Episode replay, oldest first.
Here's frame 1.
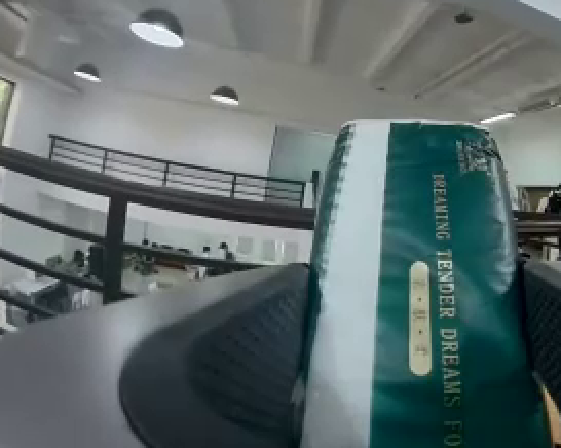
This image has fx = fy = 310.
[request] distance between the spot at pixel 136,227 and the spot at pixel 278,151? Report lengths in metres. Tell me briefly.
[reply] About 3.41 m.
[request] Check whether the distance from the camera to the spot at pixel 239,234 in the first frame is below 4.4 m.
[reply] No.
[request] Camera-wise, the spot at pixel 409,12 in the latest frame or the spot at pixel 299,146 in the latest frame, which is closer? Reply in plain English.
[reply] The spot at pixel 409,12 in the latest frame, by the look of it.
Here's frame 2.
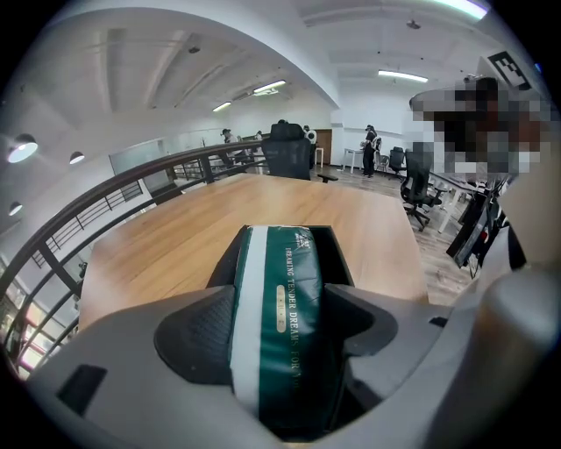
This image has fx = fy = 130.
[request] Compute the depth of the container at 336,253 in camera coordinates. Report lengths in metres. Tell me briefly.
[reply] Approximately 0.14 m.
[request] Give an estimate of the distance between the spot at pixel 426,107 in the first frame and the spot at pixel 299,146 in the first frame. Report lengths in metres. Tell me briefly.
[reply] Straight line: 3.18 m.
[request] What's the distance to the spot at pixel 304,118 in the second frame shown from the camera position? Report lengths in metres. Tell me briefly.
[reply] Approximately 4.20 m.
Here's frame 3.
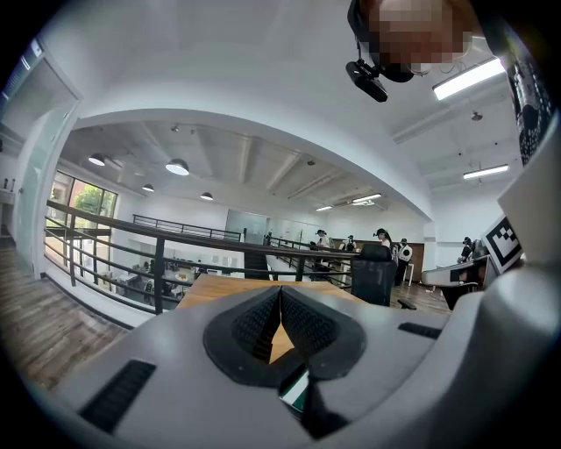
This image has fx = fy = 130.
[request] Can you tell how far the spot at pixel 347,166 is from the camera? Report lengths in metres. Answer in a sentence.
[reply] The spot at pixel 347,166 sits about 1.62 m away.
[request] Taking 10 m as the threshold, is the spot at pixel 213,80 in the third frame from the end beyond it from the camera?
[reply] No.
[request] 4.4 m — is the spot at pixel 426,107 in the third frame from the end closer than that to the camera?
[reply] No.
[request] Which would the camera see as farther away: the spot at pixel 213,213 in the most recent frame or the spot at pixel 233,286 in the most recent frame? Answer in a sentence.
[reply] The more distant is the spot at pixel 213,213 in the most recent frame.
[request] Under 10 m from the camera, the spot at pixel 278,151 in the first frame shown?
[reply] Yes.
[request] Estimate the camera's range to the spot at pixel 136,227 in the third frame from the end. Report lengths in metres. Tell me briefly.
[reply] Close to 7.08 m.
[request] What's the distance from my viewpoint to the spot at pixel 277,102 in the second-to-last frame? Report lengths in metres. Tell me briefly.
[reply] 4.14 m, roughly.
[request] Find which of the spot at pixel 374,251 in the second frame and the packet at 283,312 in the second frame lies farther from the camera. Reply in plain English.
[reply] The spot at pixel 374,251 in the second frame, I'd say.
